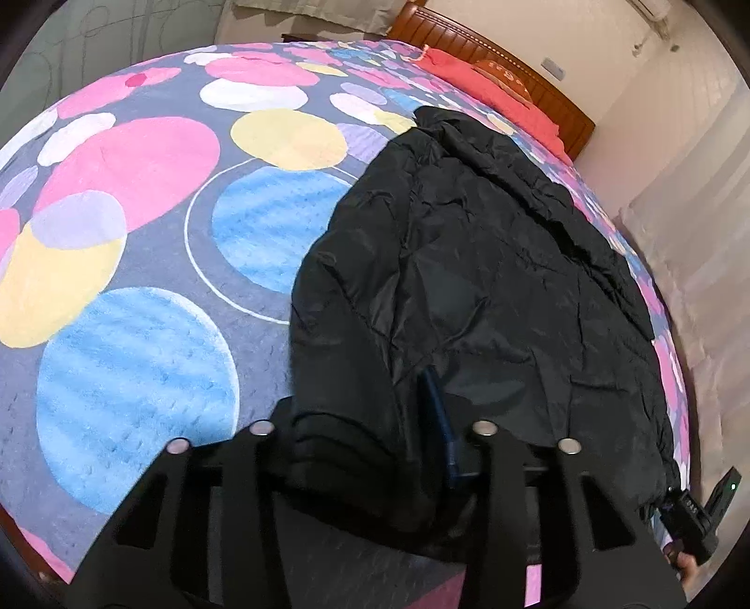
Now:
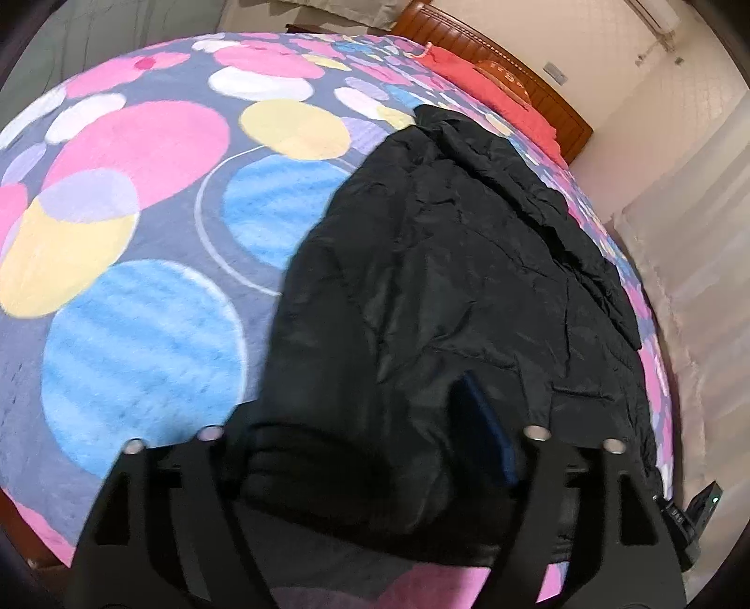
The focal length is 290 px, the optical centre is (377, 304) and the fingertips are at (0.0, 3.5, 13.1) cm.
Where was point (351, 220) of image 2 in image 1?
[352, 232]
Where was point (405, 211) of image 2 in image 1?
[410, 215]
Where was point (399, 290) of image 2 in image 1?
[406, 295]
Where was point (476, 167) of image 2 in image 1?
[481, 165]
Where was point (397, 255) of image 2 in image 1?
[403, 261]
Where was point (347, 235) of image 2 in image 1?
[348, 248]
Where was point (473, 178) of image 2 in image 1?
[479, 175]
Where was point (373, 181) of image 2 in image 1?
[374, 190]
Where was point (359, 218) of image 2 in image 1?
[360, 229]
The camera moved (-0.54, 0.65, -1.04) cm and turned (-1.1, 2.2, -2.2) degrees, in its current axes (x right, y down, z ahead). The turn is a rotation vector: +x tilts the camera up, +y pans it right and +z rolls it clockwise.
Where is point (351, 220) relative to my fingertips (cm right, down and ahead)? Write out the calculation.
Same point in image 1: (352, 232)
Lens distortion: small
Without the rotation = (352, 232) rotated by (1.1, -2.2, 2.2) degrees = (344, 225)
Disparity in x = 344 - 351 = -7 px, too small to triangulate
Depth ~ 15.9 cm
Right of the camera = (x - centre x) * depth / focal length = (351 - 377) * 15.9 / 290 = -1.4 cm
Down from the camera = (y - centre y) * depth / focal length = (220 - 304) * 15.9 / 290 = -4.6 cm
From the fingertips = (right, down, depth) - fingertips = (-1.4, -4.6, 15.9) - (0.0, 3.5, 13.1) = (-1.4, -8.1, 2.8) cm
Would closing now pinch that exact spot? no
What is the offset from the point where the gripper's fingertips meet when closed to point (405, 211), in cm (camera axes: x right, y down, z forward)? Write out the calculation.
Same point in image 1: (410, 215)
Lens distortion: small
Without the rotation = (410, 215) rotated by (1.1, -2.2, 2.2) degrees = (402, 210)
Disparity in x = 402 - 405 = -3 px, too small to triangulate
Depth ~ 19.2 cm
Right of the camera ~ 1.9 cm
Down from the camera ~ -6.4 cm
From the fingertips = (right, down, depth) - fingertips = (1.9, -6.4, 19.2) - (0.0, 3.5, 13.1) = (1.9, -9.9, 6.1) cm
Would closing now pinch that exact spot? no
